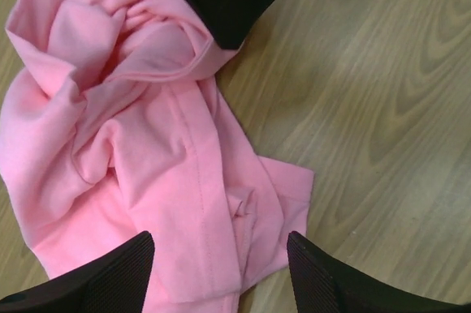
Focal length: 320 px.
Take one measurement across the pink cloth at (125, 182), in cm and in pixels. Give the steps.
Physical size: about 18.1 cm
Opposite edges: (28, 246), (231, 114)
Apparent size = sqrt((231 - 28)^2 + (246 - 114)^2) = 242 px
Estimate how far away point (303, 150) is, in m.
0.218
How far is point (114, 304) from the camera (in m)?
0.101
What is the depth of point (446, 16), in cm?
20.0
